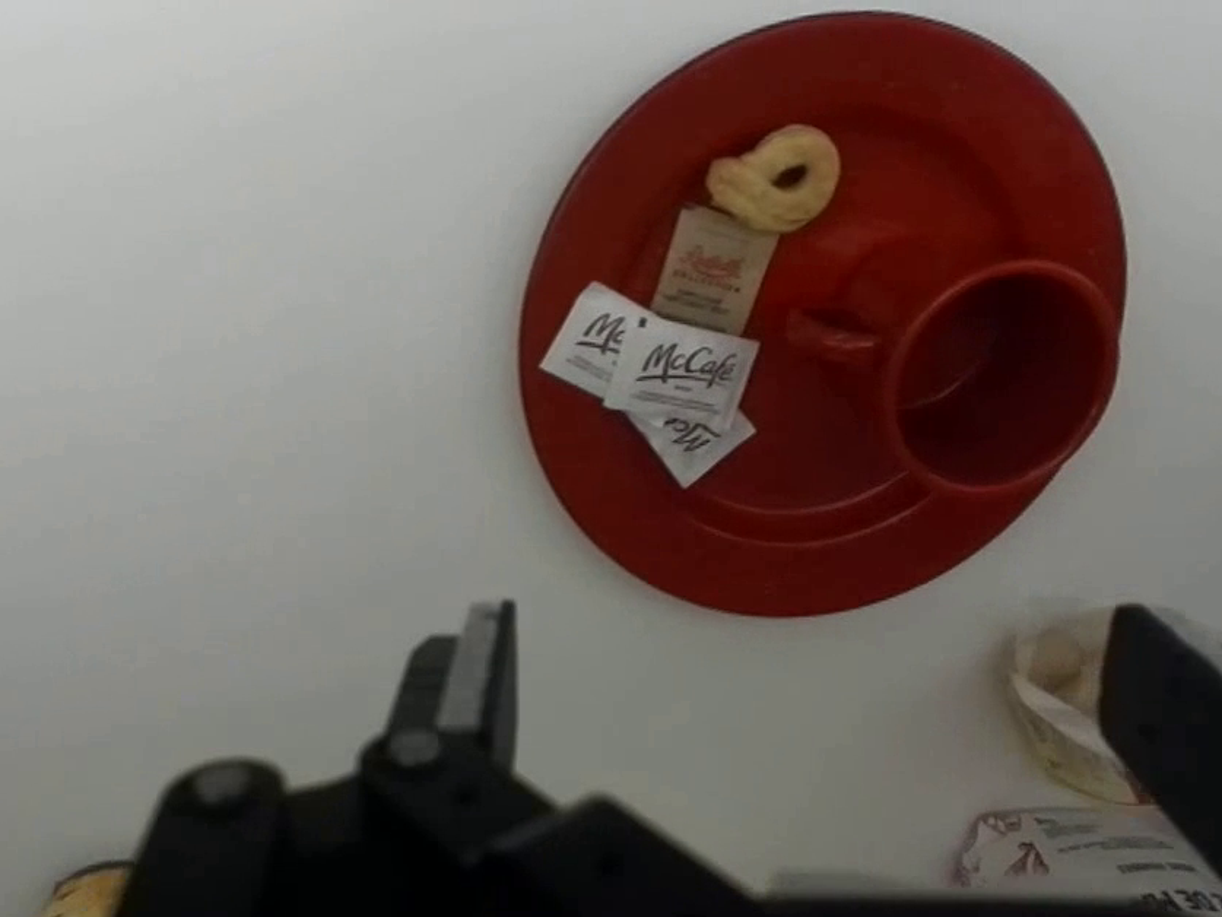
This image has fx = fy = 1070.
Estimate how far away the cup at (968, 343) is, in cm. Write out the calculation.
Real size: about 11.4 cm
Opposite edges: (884, 254), (1072, 452)
Size in the image = sqrt((1072 - 884)^2 + (452 - 254)^2) = 273 px
Depth = focal length * real size / size in the image = 1070 * 11.4 / 273 = 44.7 cm
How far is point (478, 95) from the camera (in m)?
0.41
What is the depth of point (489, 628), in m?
0.14
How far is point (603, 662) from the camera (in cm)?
53.8
